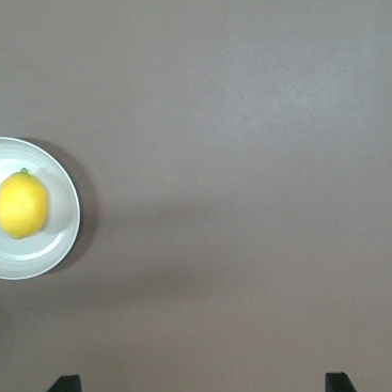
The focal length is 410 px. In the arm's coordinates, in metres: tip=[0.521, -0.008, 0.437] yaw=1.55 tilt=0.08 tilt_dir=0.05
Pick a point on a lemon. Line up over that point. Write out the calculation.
Lemon: at (22, 204)
Where the gripper would land: (219, 212)
Error right in the picture ≈ -0.250 m
Error up in the picture ≈ 0.025 m
Picture right, in the arm's axes = (cos(yaw), sin(yaw)) = (cos(1.55), sin(1.55)) = (0.021, 1.000)
Picture up, in the arm's axes = (-sin(yaw), cos(yaw)) = (-1.000, 0.021)
Move = error right * picture right + error up * picture up = -0.250 * (0.021, 1.000) + 0.025 * (-1.000, 0.021) = (-0.030, -0.249) m
Target = tip + move = (0.521, -0.008) + (-0.030, -0.249) = (0.491, -0.257) m
Distance to move = sqrt((-0.030)^2 + (-0.249)^2) = 0.251 m
Lined up to begin with (within 0.02 m)? 0.251 >= 0.02, so no
